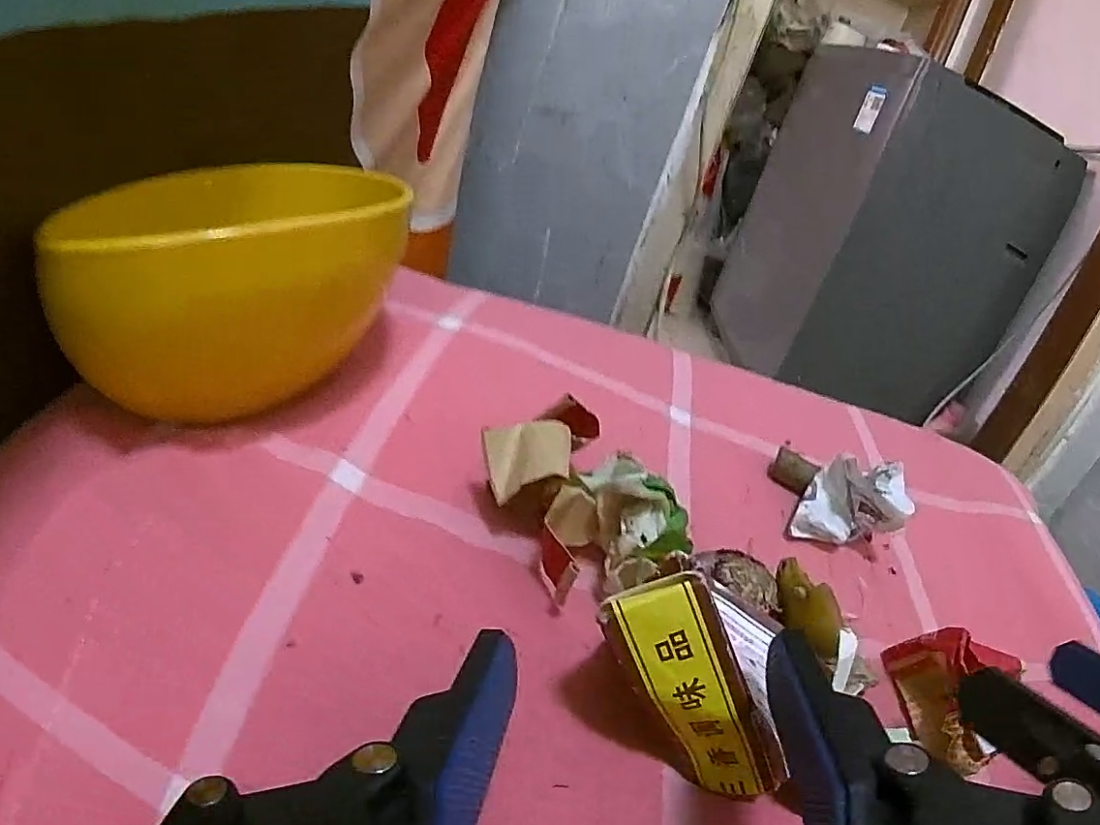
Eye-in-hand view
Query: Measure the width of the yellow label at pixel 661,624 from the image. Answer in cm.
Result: Roughly 1.5 cm.
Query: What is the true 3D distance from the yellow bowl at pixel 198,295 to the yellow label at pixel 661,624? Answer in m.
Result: It's about 0.132 m.
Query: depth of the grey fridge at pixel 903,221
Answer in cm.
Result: It's about 91.8 cm away.
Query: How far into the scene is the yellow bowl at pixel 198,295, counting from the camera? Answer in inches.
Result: The depth is 4.3 in.
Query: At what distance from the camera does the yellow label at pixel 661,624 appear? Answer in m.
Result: Its depth is about 0.114 m.
